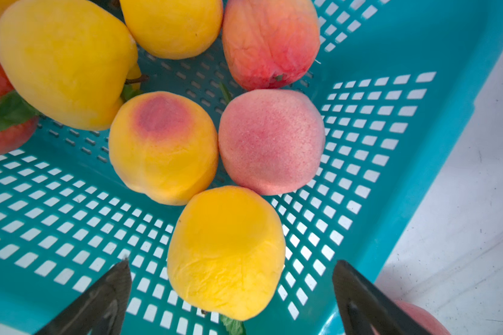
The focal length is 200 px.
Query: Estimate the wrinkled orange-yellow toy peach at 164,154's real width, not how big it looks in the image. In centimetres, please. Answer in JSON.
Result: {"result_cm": 7.3}
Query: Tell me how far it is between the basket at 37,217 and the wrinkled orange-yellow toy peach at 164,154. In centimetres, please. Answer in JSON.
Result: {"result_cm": 9.7}
